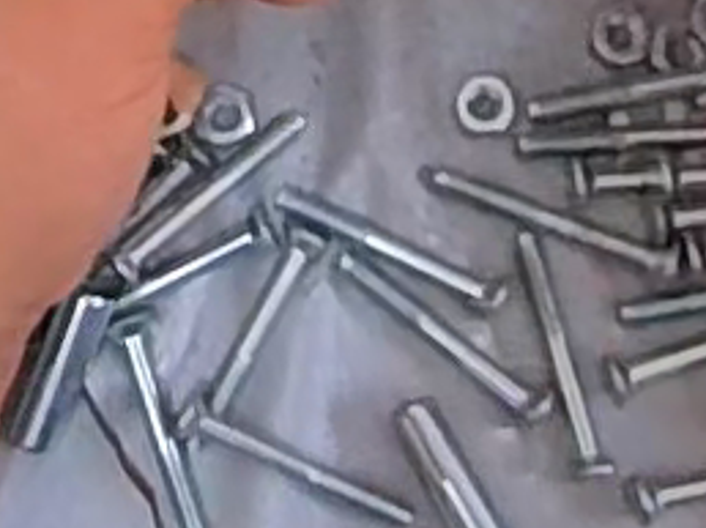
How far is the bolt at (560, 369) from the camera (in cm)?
35.3
